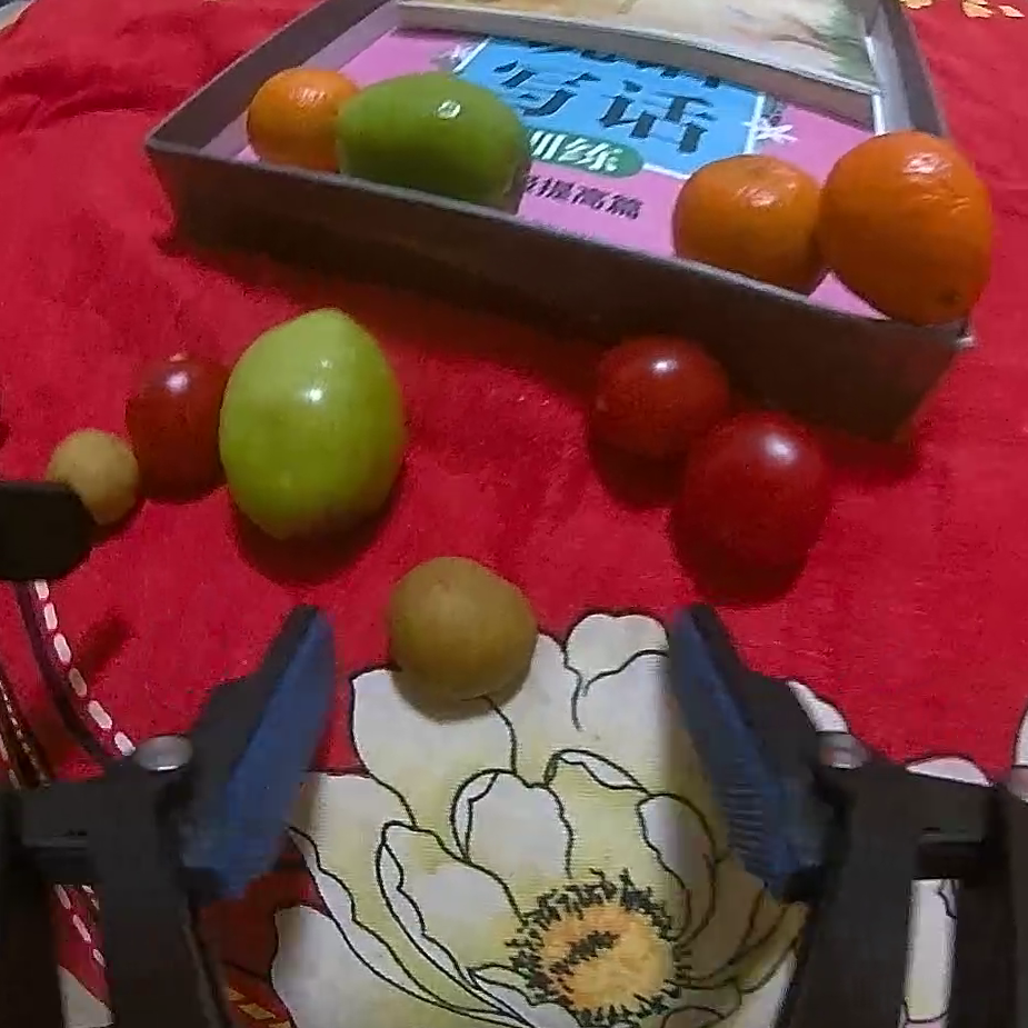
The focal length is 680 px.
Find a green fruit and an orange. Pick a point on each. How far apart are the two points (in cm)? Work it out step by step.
Green fruit: pixel (312, 437), depth ≈ 12.7 cm
Orange: pixel (905, 231), depth ≈ 11.3 cm
Difference across the image ≈ 12.2 cm
Depth difference = 12.7 − 11.3 = 1.4 cm
Distance = √(difference across the image² + depth difference²) = √(12.2² + 1.4²) = 12.3 cm
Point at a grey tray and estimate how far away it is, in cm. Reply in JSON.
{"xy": [849, 371], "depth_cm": 13.6}
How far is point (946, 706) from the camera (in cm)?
10.6
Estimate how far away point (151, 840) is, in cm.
5.8
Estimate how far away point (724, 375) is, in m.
0.140
